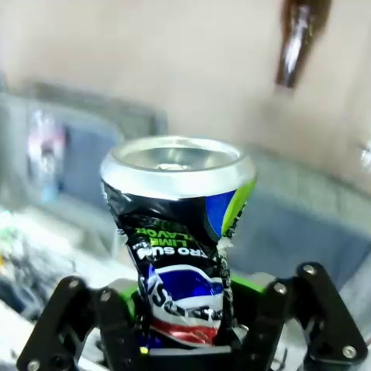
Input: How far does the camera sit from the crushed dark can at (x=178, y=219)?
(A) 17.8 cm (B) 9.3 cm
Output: B
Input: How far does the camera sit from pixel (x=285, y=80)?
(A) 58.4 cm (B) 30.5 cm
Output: B
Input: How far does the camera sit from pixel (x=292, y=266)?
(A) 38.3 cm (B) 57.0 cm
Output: A
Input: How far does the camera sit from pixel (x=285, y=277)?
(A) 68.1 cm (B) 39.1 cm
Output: B
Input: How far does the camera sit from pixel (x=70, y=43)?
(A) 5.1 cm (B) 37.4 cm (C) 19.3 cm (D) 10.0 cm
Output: B
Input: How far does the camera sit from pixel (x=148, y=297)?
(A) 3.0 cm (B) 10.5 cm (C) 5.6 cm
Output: B
